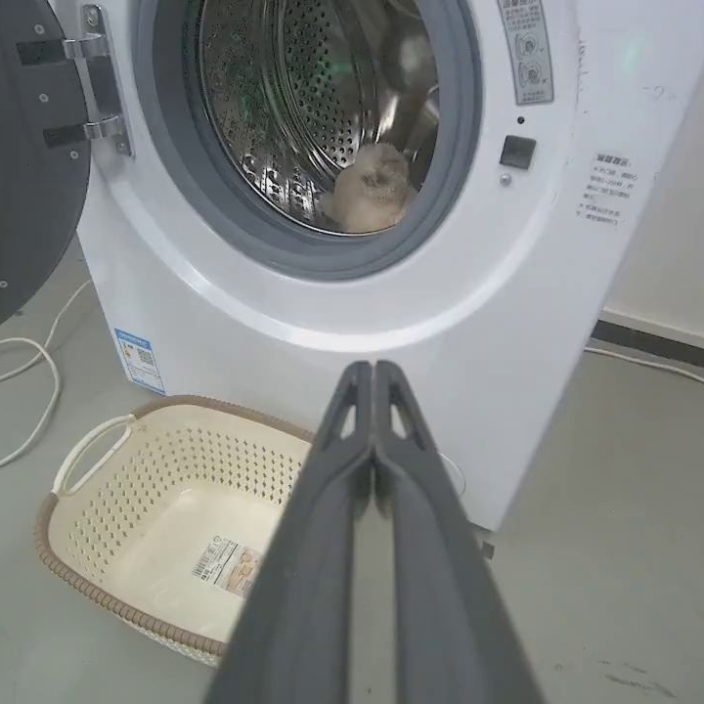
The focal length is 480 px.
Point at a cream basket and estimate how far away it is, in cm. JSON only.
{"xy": [153, 536], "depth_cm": 61.0}
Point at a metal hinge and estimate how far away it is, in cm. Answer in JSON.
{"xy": [87, 50], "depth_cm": 44.5}
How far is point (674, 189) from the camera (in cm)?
78.0
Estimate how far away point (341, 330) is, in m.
0.538
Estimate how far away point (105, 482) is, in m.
0.545
